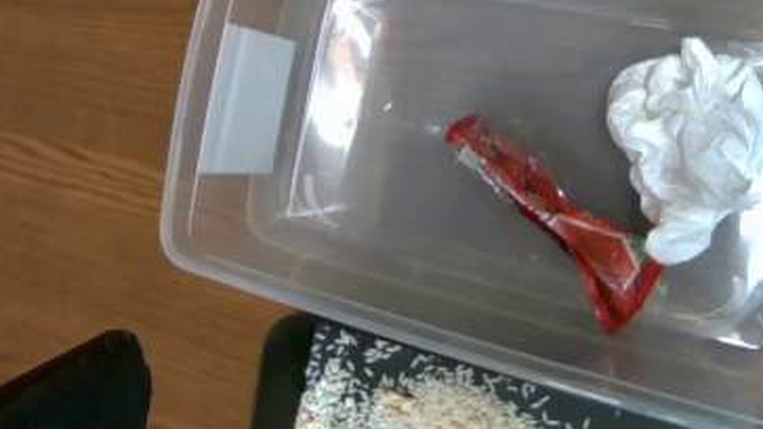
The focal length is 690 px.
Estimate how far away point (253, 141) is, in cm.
39.5
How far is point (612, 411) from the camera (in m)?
0.374
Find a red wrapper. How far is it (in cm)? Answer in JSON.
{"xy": [616, 272], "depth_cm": 35.3}
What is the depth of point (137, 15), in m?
0.493
